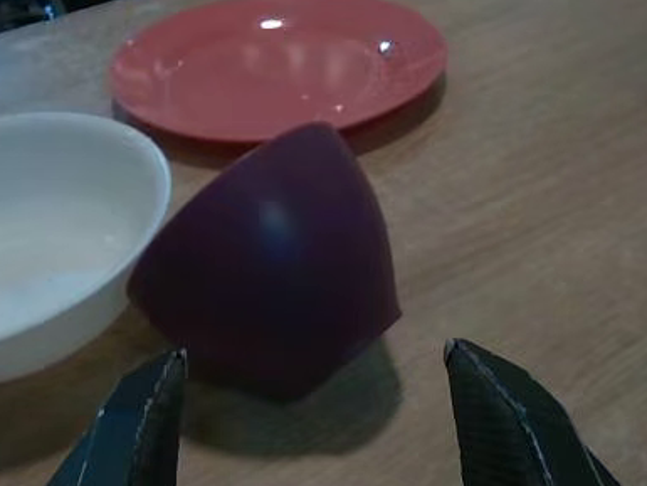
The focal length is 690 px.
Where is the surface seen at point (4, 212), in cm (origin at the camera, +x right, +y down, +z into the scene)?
(-14.4, -1.4, 29.9)

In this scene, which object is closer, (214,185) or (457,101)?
(214,185)

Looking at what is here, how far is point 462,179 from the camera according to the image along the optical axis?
1.125 ft

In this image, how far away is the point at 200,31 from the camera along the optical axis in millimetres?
476

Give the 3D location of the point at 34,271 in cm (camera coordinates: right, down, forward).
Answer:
(-12.3, 1.2, 28.2)

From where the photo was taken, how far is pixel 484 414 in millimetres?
92

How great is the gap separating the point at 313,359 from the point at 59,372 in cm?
10.2

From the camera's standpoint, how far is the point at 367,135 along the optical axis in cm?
38.0

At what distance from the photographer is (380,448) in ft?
0.723

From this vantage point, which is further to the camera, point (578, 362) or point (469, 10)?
point (469, 10)

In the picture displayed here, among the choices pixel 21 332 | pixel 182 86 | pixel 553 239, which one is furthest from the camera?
pixel 182 86

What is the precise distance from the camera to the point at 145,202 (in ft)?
0.933

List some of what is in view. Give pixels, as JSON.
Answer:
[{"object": "purple cup", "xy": [274, 259]}]

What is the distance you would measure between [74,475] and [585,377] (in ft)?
0.680

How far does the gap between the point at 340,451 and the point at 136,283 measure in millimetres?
85

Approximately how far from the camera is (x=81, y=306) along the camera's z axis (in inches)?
8.51

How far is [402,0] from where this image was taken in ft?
1.741

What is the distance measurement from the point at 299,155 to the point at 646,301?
15.0 centimetres
